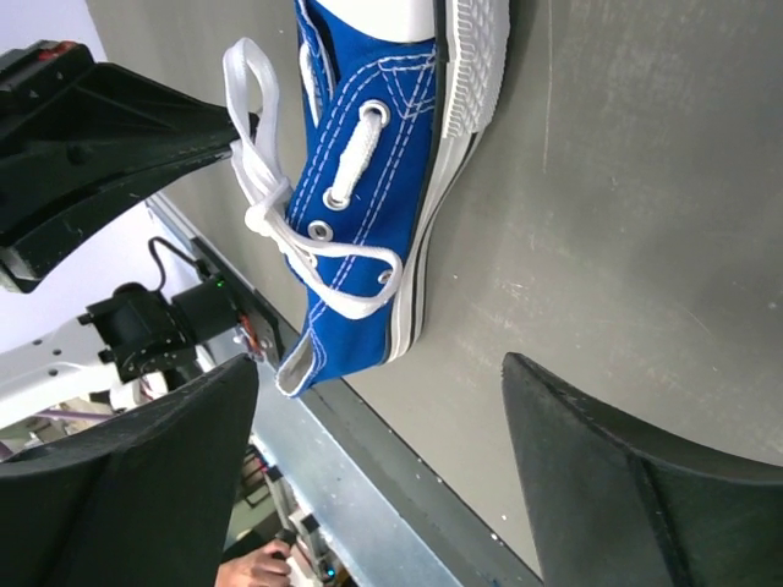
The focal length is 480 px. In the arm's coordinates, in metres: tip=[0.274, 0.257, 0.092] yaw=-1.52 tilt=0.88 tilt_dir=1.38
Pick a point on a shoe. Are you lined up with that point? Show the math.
Shoe: at (404, 73)
Spot straight below the gripper: (535, 266)
Gap right in the picture ≈ -0.032 m
Gap up in the picture ≈ 0.072 m
Picture right, in the arm's axes = (cos(yaw), sin(yaw)) = (cos(-1.52), sin(-1.52)) = (0.051, -0.999)
Picture up, in the arm's axes = (-sin(yaw), cos(yaw)) = (0.999, 0.051)
Move = gap right × picture right + gap up × picture up = -0.032 × (0.051, -0.999) + 0.072 × (0.999, 0.051) = (0.070, 0.036) m
Target = tip + move = (0.274, 0.257) + (0.070, 0.036) = (0.344, 0.293) m
Distance to move = √(0.070² + 0.036²) = 0.079 m
Lined up (within 0.02 m)? 0.079 ≥ 0.02, so no
